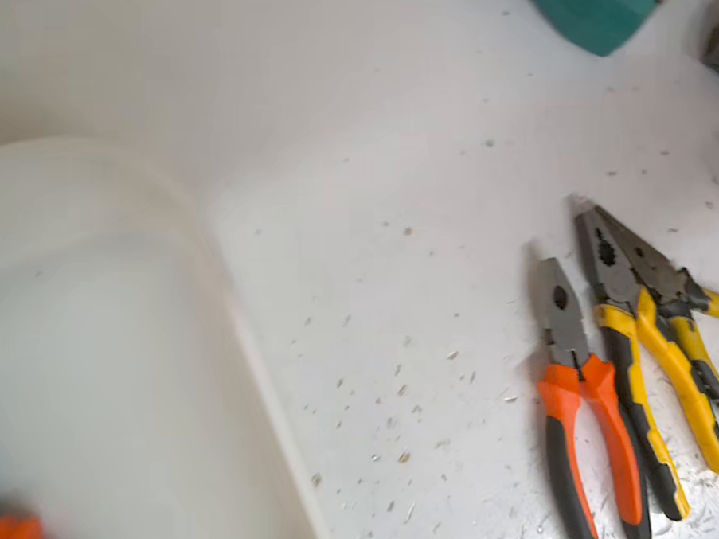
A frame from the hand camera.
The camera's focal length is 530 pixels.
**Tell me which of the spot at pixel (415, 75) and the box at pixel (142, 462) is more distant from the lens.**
Comparing how far the spot at pixel (415, 75) and the box at pixel (142, 462) are from the camera, the farther is the spot at pixel (415, 75).

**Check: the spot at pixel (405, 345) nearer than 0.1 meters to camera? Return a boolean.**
false

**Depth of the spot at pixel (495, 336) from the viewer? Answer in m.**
Looking through the camera, the spot at pixel (495, 336) is about 0.288 meters away.

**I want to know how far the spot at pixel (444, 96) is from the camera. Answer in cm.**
The camera is separated from the spot at pixel (444, 96) by 30.9 centimeters.

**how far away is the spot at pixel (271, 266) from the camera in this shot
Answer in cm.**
In this image, the depth of the spot at pixel (271, 266) is roughly 28.7 centimeters.

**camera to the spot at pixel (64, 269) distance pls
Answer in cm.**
The depth of the spot at pixel (64, 269) is 27.9 centimeters.

